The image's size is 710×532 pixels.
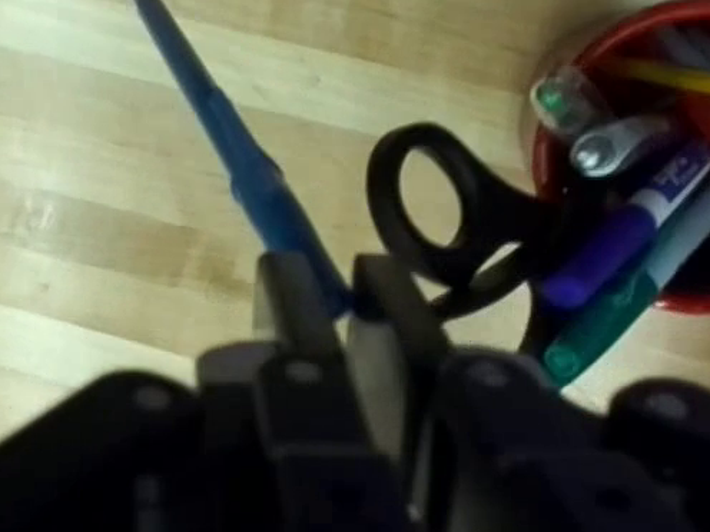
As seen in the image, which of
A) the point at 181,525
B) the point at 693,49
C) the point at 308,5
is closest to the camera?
the point at 181,525

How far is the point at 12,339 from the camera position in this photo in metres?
0.42

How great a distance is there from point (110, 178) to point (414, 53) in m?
0.12

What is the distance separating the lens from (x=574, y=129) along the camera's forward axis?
294mm

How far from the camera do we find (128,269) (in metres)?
0.41

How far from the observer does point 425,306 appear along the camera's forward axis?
0.15 m

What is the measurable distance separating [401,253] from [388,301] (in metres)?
0.11

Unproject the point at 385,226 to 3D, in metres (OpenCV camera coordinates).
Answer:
(0.007, -0.010, 0.261)

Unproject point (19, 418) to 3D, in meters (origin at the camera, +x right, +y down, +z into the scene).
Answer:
(-0.140, 0.065, 0.427)

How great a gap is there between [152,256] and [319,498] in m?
0.32

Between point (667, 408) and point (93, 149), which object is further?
point (93, 149)

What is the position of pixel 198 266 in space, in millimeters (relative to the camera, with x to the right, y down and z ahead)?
(-61, 0, 409)

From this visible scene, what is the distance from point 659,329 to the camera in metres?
0.41

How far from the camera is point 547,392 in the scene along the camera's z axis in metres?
0.13

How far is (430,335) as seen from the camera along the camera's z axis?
0.14 m

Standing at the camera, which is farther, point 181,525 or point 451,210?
point 451,210

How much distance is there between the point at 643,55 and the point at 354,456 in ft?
0.82

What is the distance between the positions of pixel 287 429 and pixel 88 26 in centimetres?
30.7

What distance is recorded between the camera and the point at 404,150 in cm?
26.5

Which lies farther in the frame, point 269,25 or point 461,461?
point 269,25

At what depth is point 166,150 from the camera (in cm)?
39.8

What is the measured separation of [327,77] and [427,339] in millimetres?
261

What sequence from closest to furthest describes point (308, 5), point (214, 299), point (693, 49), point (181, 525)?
point (181, 525) → point (693, 49) → point (308, 5) → point (214, 299)
